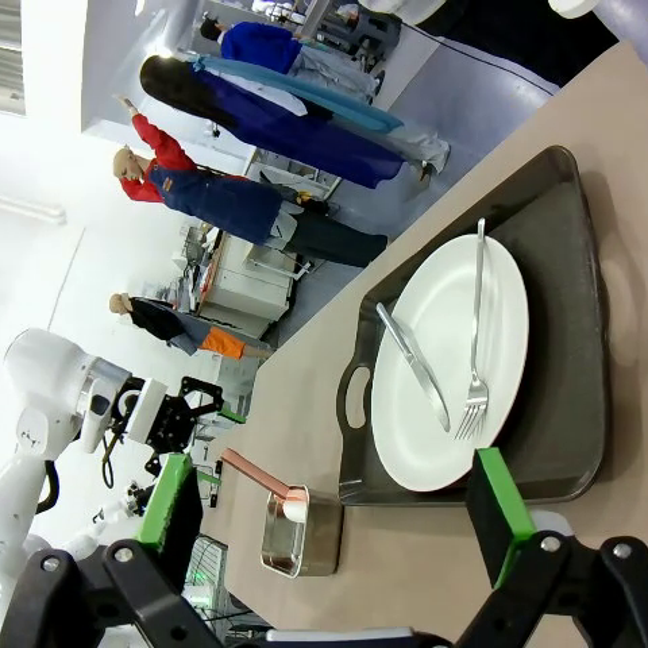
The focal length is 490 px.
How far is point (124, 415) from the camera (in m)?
0.56
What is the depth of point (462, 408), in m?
0.43
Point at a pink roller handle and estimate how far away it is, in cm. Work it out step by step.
Location: (245, 466)
Edges: (223, 451), (287, 494)
Apparent span = sqrt((287 - 223)^2 + (494 - 451)^2) = 77 px
True span ≈ 10.6 cm
Depth = focal length * true span / apparent span = 490 * 10.6 / 77 = 67.5 cm
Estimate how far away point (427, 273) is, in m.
0.54
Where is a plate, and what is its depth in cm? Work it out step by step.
Location: (421, 455)
Edges: (418, 490), (476, 259)
Apparent span = sqrt((476 - 418)^2 + (490 - 259)^2) = 238 px
True span ≈ 22.9 cm
Depth = focal length * true span / apparent span = 490 * 22.9 / 238 = 47.1 cm
